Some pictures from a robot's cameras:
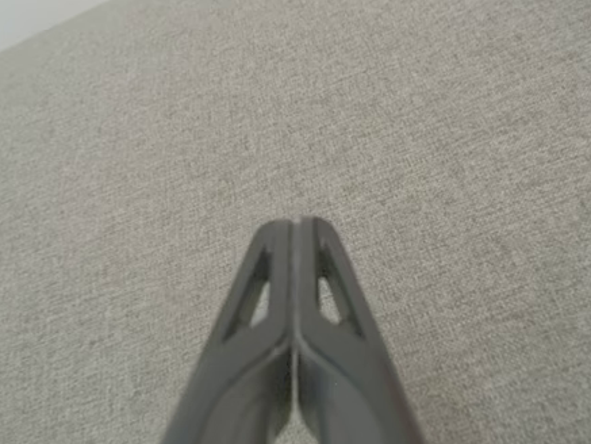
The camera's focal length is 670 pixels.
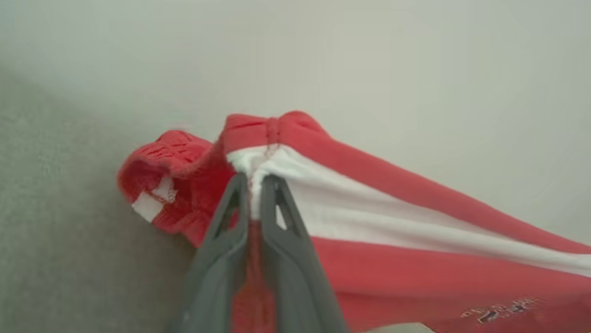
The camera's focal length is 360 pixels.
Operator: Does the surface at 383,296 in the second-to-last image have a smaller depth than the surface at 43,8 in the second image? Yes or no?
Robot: yes
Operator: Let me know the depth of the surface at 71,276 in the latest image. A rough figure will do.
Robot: 0.17 m
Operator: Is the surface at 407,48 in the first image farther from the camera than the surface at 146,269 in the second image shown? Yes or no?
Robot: yes
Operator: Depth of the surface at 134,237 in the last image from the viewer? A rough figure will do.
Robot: 0.22 m
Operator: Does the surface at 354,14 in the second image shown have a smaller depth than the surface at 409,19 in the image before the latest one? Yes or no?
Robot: no
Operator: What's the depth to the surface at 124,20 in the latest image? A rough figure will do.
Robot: 0.35 m
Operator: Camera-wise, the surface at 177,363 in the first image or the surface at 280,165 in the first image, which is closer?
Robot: the surface at 177,363 in the first image
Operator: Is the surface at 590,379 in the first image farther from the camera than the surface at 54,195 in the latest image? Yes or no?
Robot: no
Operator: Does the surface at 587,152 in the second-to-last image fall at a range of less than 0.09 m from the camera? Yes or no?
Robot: no
